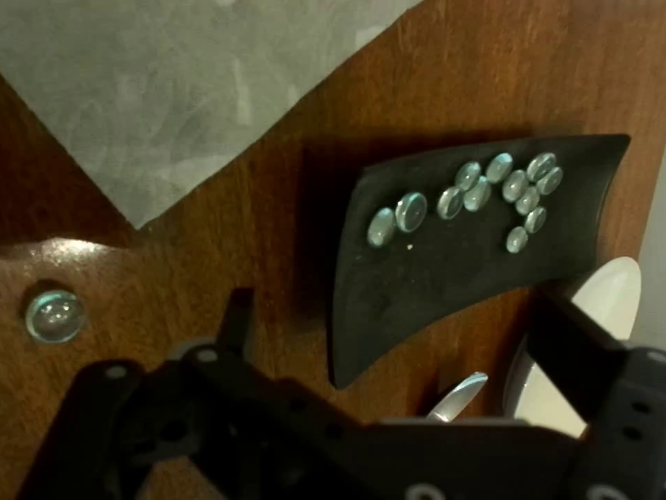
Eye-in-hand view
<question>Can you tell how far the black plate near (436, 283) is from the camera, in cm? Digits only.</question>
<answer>29.8</answer>
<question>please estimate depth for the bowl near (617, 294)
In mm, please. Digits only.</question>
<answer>501</answer>
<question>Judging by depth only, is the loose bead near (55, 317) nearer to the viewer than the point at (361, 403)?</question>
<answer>yes</answer>
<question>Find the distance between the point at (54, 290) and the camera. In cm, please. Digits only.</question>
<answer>15.9</answer>
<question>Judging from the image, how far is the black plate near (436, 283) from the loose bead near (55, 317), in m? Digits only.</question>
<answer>0.204</answer>
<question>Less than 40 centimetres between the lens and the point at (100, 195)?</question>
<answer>yes</answer>
